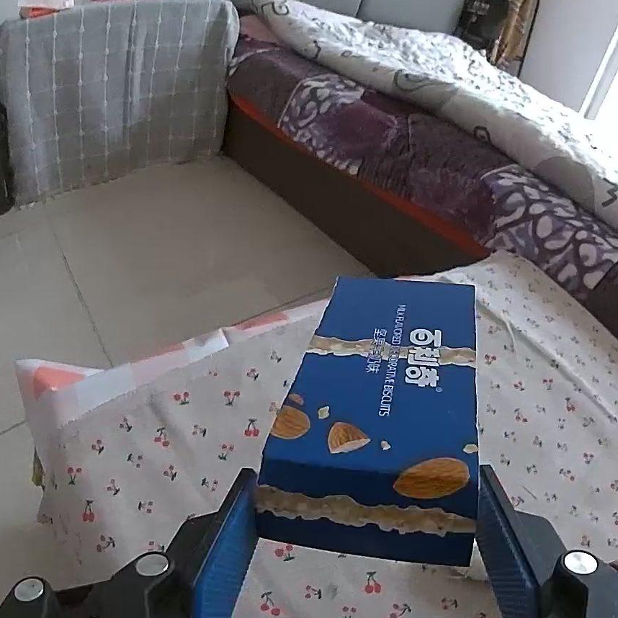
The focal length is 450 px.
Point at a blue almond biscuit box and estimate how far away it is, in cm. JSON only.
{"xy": [369, 465], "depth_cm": 10.7}
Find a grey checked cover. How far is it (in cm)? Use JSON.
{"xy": [113, 88], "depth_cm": 84.5}
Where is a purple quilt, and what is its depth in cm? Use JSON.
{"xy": [369, 134], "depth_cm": 81.8}
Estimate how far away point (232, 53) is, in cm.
99.3
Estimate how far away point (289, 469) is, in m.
0.11
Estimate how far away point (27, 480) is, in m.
0.50
